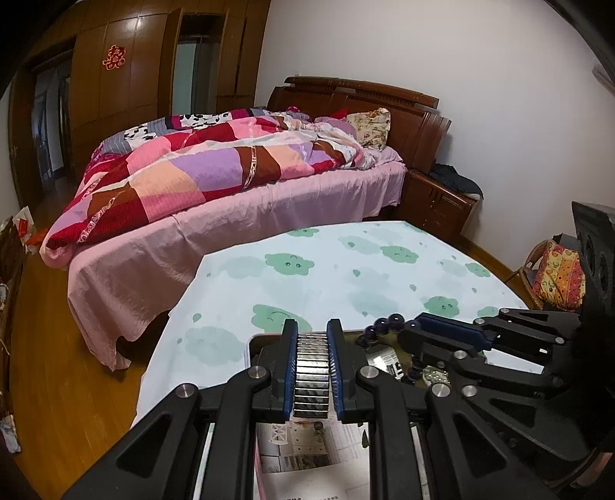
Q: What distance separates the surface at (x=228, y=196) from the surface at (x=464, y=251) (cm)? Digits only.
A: 179.7
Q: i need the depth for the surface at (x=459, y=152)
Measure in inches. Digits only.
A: 55.7
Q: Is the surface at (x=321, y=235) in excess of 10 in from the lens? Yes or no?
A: yes
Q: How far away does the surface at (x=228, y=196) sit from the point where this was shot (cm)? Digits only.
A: 77.4
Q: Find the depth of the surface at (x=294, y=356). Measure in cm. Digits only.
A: 9.3
